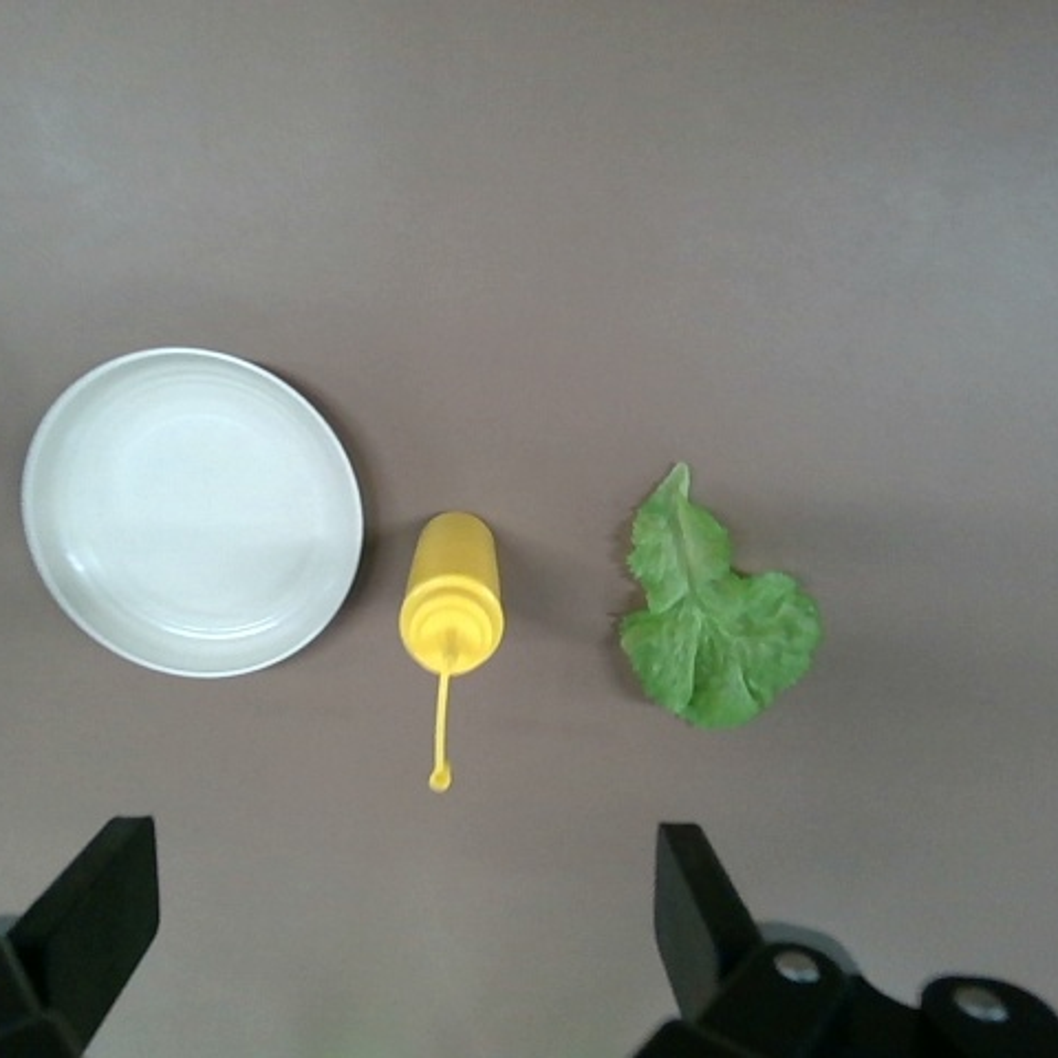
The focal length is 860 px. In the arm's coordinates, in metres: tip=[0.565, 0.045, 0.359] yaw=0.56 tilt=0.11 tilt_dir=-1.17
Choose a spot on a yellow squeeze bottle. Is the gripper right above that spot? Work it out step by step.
Yellow squeeze bottle: pixel (452, 616)
Going straight down, the gripper lands at: (457, 496)
Offset right in the image ≈ 0.001 m
Offset up in the image ≈ -0.025 m
Image right, in the arm's axes = (cos(yaw), sin(yaw)) = (cos(0.56), sin(0.56)) = (0.847, 0.531)
Image up, in the arm's axes = (-sin(yaw), cos(yaw)) = (-0.531, 0.847)
Move = offset right * image right + offset up * image up = 0.001 * (0.847, 0.531) + (-0.025) * (-0.531, 0.847) = (0.014, -0.021) m
Goal = tip + move = (0.565, 0.045) + (0.014, -0.021) = (0.579, 0.024) m
Distance to move = sqrt(0.014^2 + (-0.021)^2) = 0.025 m
Lined up (within 0.02 m)? 0.025 >= 0.02, so no
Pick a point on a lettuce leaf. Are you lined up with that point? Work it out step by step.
Lettuce leaf: pixel (721, 638)
Going straight down, the gripper lands at: (457, 496)
Offset right in the image ≈ 0.161 m
Offset up in the image ≈ -0.088 m
Image right, in the arm's axes = (cos(yaw), sin(yaw)) = (cos(0.56), sin(0.56)) = (0.847, 0.531)
Image up, in the arm's axes = (-sin(yaw), cos(yaw)) = (-0.531, 0.847)
Move = offset right * image right + offset up * image up = 0.161 * (0.847, 0.531) + (-0.088) * (-0.531, 0.847) = (0.183, 0.011) m
Goal = tip + move = (0.565, 0.045) + (0.183, 0.011) = (0.748, 0.056) m
Distance to move = sqrt(0.183^2 + 0.011^2) = 0.183 m
Lined up (within 0.02 m)? 0.183 >= 0.02, so no
